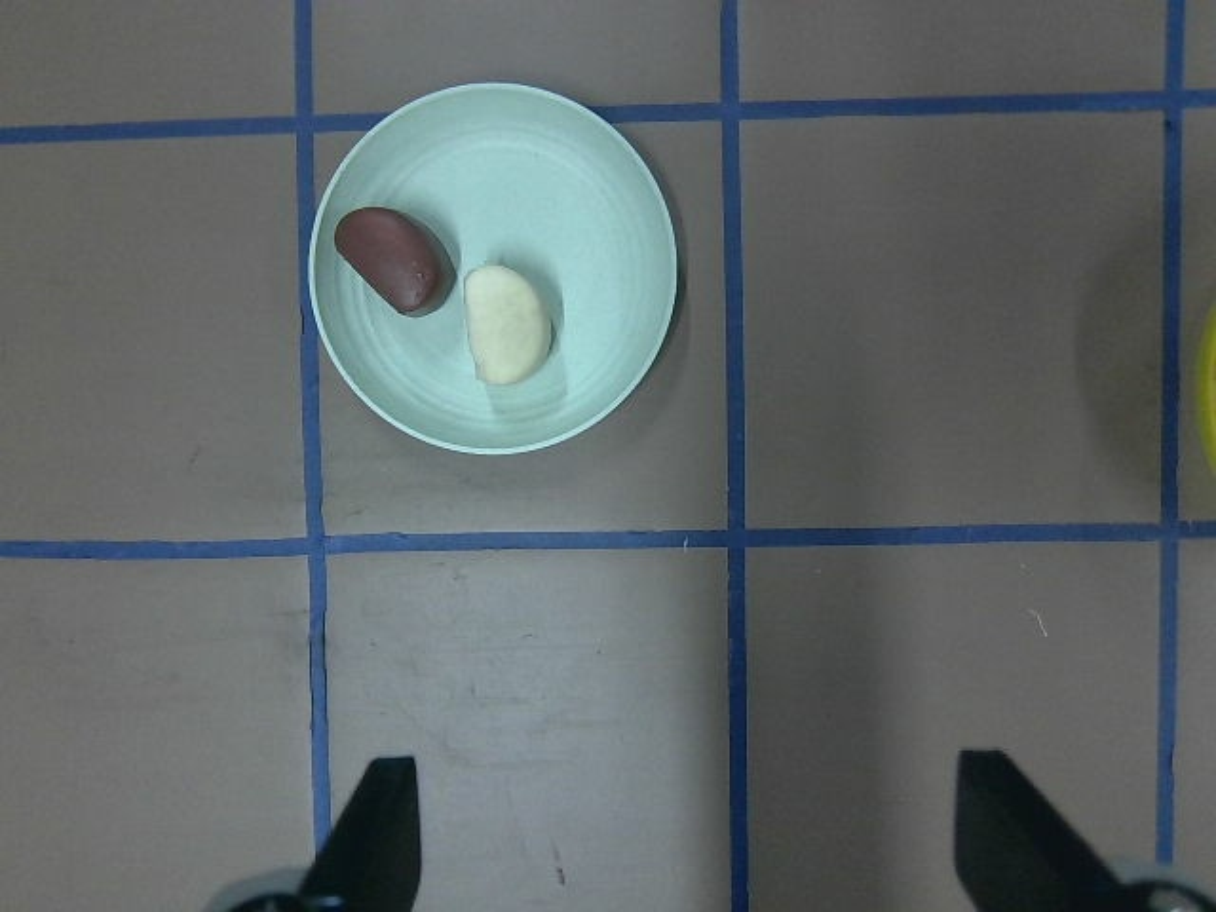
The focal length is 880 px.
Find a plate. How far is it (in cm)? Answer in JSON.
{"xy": [591, 211], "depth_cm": 49.6}
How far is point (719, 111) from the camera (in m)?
0.494
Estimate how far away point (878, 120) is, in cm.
49.1
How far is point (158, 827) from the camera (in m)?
0.519
